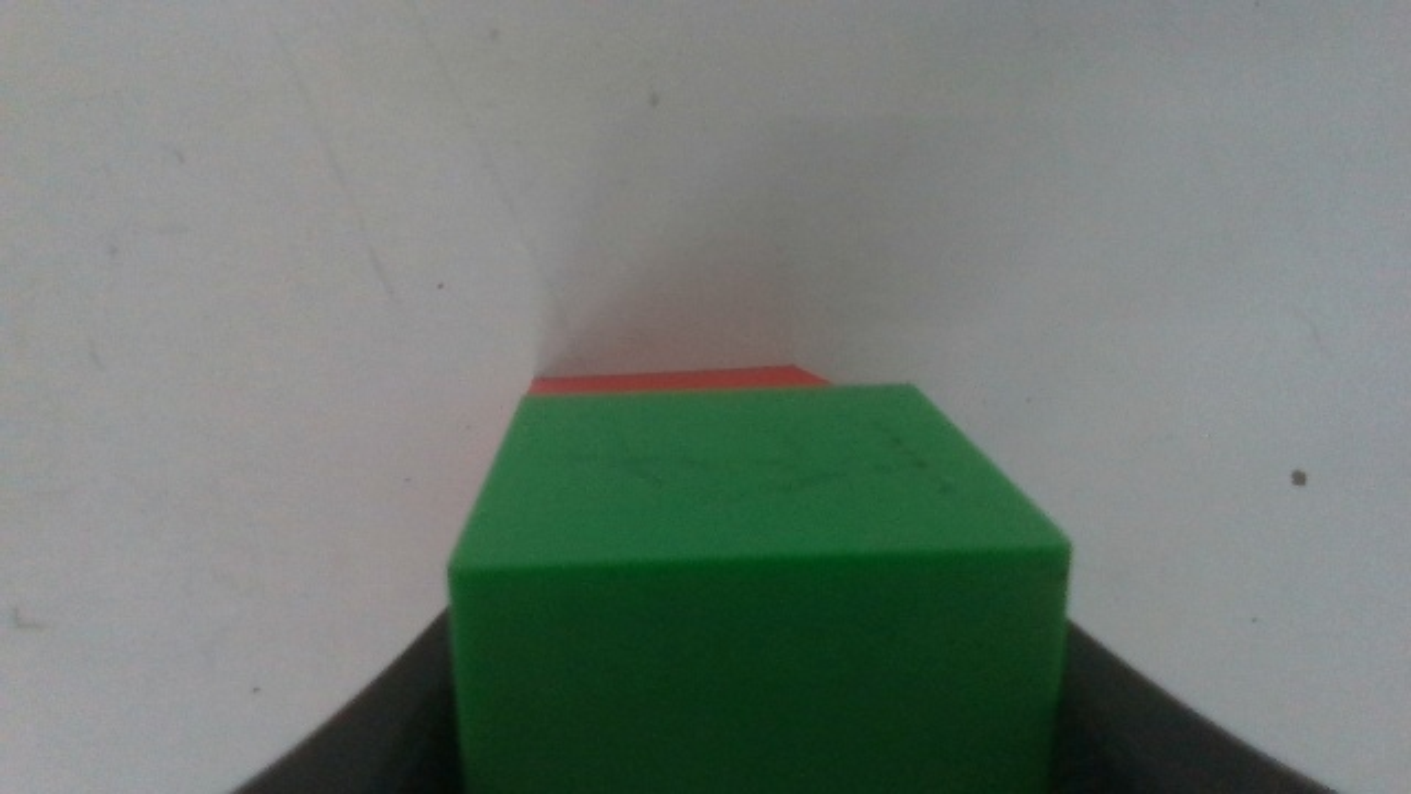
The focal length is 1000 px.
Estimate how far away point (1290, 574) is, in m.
0.203
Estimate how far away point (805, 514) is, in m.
0.103
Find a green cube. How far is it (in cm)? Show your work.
Position in the image: (759, 585)
Opposite edges: (450, 588), (1068, 588)
Apparent size = 1068 − 450 = 618 px
Real size ≈ 5.8 cm
Depth = focal length × real size ÷ apparent size = 1000 × 5.8 ÷ 618 = 9.4 cm
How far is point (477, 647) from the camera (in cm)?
8.9
